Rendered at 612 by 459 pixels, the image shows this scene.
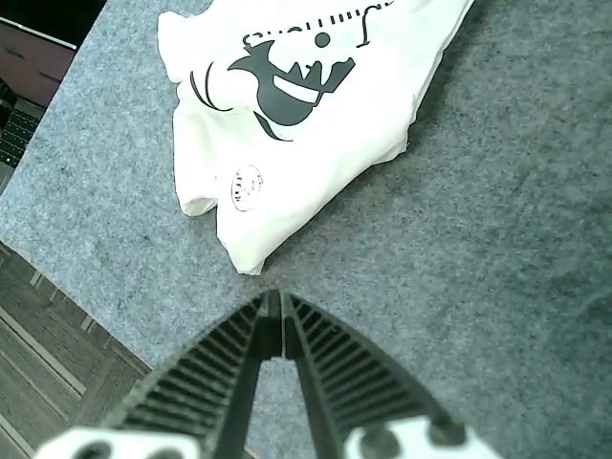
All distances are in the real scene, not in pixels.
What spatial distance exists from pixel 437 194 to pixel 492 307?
0.212 feet

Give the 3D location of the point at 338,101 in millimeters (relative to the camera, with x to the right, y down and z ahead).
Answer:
(22, -65, 227)

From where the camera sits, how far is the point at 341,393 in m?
0.090

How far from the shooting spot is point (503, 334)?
0.220 m

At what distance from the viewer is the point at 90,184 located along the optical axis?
28.7cm

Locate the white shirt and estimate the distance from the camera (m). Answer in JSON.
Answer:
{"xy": [382, 96], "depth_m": 0.222}

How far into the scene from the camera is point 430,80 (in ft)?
0.734

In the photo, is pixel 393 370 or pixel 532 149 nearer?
pixel 393 370

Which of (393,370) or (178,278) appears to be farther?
(178,278)

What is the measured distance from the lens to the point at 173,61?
0.834ft

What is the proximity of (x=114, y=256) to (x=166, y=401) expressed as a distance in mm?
210

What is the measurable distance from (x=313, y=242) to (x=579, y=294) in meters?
0.136

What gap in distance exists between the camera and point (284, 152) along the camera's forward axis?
0.761ft

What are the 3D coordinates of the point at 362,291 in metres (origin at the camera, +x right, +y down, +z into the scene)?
(0.036, 0.036, 0.238)

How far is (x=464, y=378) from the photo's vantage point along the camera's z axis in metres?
0.221

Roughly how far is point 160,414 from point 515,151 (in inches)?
8.54

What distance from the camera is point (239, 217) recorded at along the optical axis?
0.767ft
